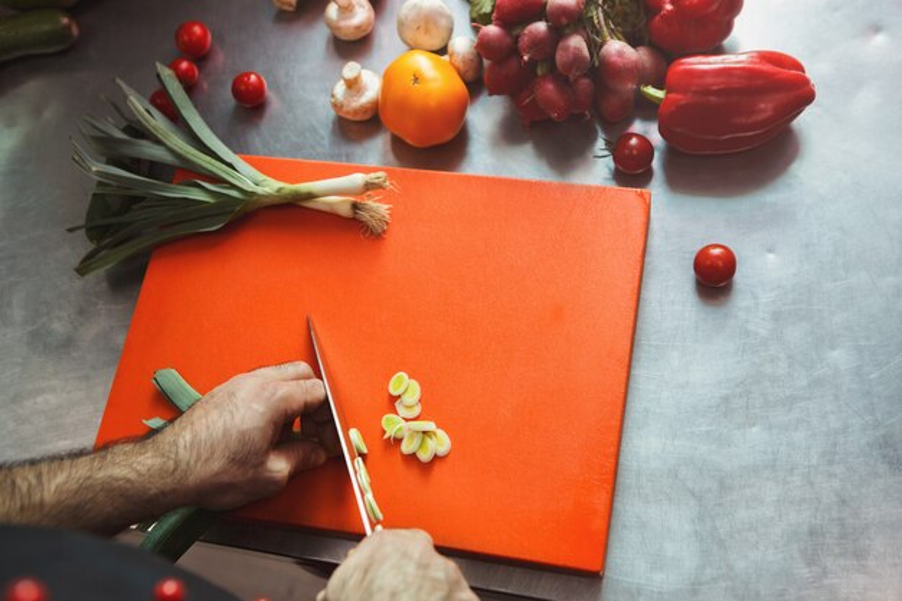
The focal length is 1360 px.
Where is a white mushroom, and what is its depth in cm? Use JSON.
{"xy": [356, 94], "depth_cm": 112.1}
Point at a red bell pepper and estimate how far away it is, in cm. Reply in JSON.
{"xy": [729, 100], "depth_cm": 104.9}
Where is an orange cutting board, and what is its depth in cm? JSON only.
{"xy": [435, 322], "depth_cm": 103.8}
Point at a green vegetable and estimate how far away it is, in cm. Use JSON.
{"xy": [190, 199], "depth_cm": 107.3}
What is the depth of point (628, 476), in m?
0.995
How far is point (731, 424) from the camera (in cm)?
100.1
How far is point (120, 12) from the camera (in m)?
1.241
